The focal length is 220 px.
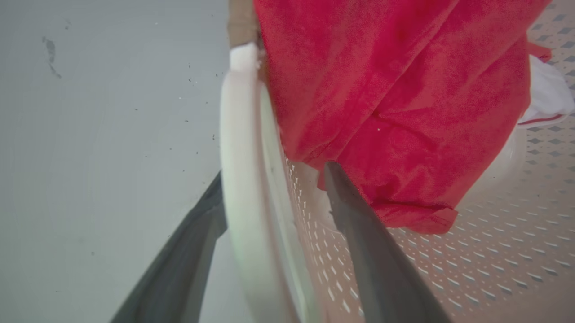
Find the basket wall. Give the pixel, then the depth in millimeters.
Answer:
(494, 251), 189 millimeters

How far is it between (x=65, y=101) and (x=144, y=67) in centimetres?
9.6

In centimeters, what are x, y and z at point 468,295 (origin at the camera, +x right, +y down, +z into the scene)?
(13.4, 10.5, 15.4)

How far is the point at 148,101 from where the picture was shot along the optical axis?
0.233 metres

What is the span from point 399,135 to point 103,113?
0.301m

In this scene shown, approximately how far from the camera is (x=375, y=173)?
19.6cm

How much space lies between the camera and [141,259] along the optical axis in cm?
24.9

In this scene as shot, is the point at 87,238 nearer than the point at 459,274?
No

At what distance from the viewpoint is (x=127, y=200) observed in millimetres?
246

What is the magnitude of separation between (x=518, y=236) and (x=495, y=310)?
0.328 feet

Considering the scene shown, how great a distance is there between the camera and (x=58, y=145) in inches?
9.13

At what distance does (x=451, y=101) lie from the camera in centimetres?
16.2

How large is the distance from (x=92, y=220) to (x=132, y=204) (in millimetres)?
53

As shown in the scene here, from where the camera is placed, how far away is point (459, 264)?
0.605 feet

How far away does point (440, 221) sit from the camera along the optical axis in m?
0.213

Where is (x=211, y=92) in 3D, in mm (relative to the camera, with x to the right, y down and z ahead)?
(-80, -65, 231)
